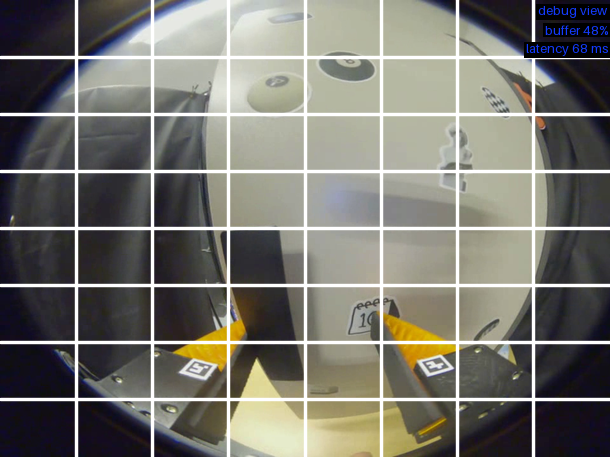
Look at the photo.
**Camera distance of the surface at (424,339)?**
About 3.5 inches

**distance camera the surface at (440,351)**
About 2.9 inches

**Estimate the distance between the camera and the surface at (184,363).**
About 2.5 inches

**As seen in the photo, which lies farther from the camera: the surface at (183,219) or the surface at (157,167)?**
The surface at (183,219)

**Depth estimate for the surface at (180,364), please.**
About 2.5 inches

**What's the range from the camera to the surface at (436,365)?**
About 2.2 inches

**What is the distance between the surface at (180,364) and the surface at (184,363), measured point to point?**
About 0.1 inches

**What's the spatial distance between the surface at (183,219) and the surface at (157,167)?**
About 10.0 inches

